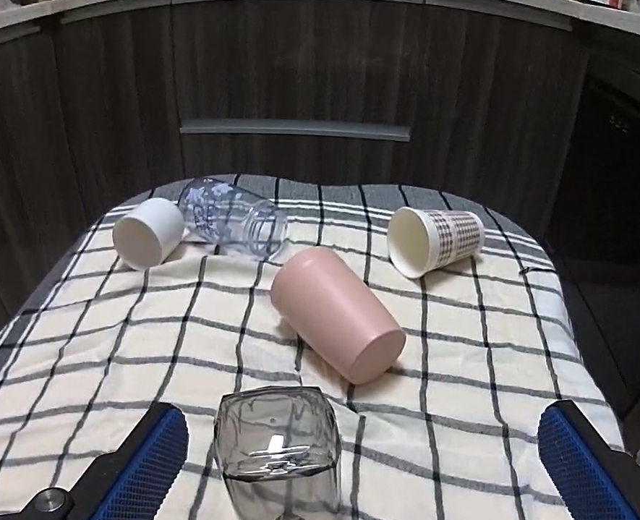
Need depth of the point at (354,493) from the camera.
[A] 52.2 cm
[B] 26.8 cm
B
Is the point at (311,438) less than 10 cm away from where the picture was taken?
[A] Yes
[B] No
B
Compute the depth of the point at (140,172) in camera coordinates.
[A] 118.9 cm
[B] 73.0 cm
A
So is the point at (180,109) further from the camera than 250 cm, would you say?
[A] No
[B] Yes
A
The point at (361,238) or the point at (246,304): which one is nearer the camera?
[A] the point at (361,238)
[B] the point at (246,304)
B
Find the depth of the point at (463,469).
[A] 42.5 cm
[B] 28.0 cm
B
